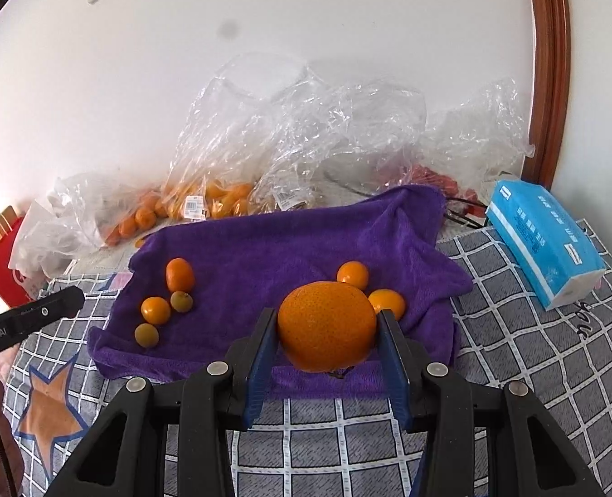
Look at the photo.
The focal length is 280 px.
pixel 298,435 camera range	18.0 centimetres
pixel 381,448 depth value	16.0 centimetres
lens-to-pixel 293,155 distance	34.7 centimetres
